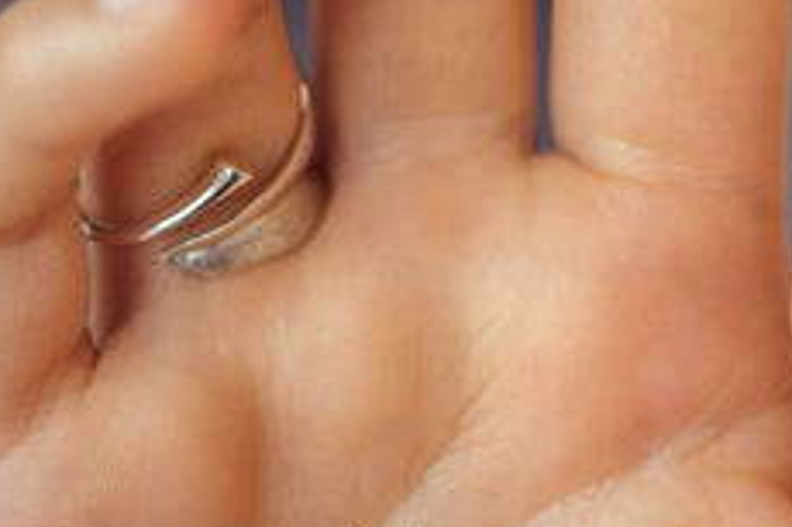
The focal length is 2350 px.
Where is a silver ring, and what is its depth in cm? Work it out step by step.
Pixel: (232, 211)
Endpoints: (87, 239), (318, 191)
Span in pixels = √((318 − 87)² + (239 − 191)²) = 236 px
Physical span ≈ 2.0 cm
Distance from the camera = focal length × physical span / span in pixels = 2350 × 2.0 / 236 = 19.9 cm
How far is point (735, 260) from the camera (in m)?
0.213
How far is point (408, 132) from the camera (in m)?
0.210
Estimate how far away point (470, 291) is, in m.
0.207
